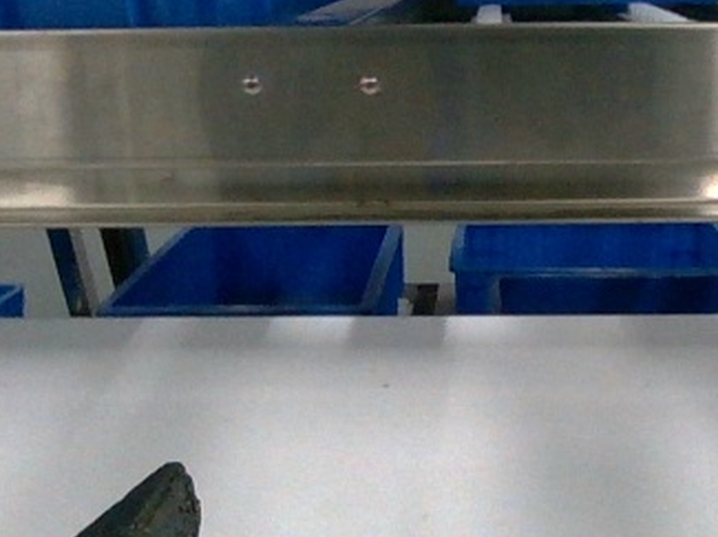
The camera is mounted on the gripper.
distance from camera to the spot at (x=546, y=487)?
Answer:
The depth is 40.4 centimeters.
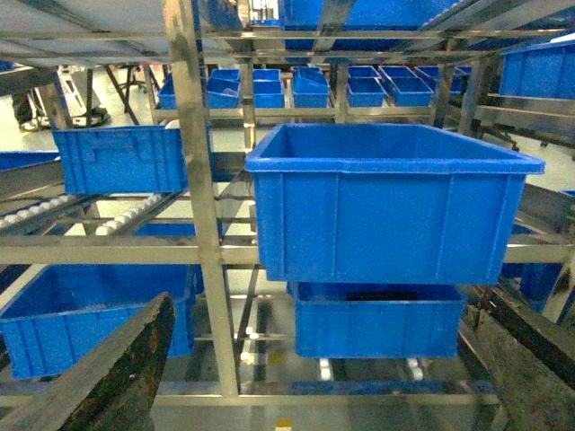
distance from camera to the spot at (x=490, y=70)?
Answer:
The depth is 109.9 centimeters.
